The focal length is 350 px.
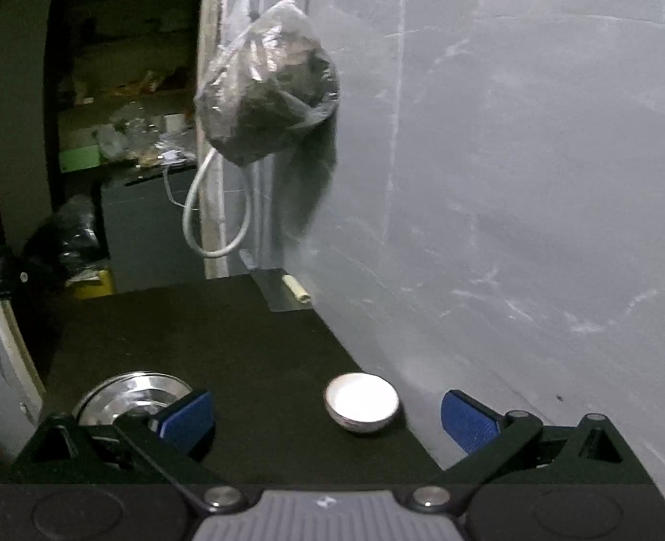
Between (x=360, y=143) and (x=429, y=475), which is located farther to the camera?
(x=360, y=143)

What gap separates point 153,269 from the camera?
4.139 feet

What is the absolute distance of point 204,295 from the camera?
0.664 m

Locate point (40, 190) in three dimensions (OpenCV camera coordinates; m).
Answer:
(-1.648, -0.512, 1.491)

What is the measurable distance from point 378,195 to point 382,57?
169 mm

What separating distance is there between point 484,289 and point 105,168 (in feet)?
6.845

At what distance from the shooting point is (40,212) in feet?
4.957

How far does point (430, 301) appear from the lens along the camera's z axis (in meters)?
0.352

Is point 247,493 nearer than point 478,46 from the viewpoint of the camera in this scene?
Yes

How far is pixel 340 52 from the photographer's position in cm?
43.6

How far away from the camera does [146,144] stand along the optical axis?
69.62 inches

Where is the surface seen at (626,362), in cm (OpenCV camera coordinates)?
(18.8, 5.2, 16.4)

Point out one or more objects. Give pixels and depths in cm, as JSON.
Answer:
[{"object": "plastic bag", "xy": [270, 102], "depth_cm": 44.4}, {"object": "grey wall", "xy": [540, 213], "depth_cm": 22.2}, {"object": "pale handle", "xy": [297, 289], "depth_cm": 67.1}, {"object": "small white bowl", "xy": [362, 402], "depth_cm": 39.9}, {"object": "white hose", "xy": [190, 204], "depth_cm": 77.1}]

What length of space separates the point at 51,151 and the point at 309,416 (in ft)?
6.927

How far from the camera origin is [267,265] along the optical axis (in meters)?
0.917

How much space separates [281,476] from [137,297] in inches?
19.39

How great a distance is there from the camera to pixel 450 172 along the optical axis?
301 millimetres

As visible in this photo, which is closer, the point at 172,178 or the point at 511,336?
the point at 511,336
